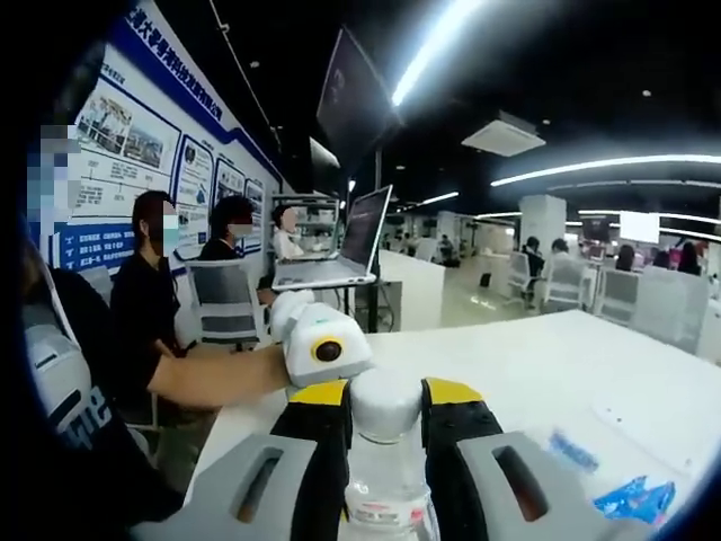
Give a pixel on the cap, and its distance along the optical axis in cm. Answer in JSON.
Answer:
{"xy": [385, 397], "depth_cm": 10.0}

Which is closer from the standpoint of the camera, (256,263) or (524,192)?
(256,263)

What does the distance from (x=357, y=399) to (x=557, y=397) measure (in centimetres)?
41.6

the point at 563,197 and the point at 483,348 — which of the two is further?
the point at 563,197

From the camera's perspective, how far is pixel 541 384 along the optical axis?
1.146 ft

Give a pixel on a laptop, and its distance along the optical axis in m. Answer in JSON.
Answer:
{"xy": [366, 231], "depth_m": 0.673}

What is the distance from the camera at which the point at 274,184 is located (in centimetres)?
452.9

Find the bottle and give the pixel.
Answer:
(383, 502)

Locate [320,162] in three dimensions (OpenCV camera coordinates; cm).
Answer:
(-37.0, -67.9, 129.8)

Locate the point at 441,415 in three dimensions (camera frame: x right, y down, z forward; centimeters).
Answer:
(2.2, 5.2, 7.7)

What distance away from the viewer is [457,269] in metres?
5.161

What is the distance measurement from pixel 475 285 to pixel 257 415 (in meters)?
4.998

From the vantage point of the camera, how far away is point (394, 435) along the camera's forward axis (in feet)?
0.308

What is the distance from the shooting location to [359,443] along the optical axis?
0.254 meters

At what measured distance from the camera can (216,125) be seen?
170.7 centimetres

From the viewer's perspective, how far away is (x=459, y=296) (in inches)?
159.66

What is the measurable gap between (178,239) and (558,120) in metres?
4.368

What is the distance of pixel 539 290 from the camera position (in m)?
2.652

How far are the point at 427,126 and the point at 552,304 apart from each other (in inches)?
118.83

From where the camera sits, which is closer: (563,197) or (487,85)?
(487,85)
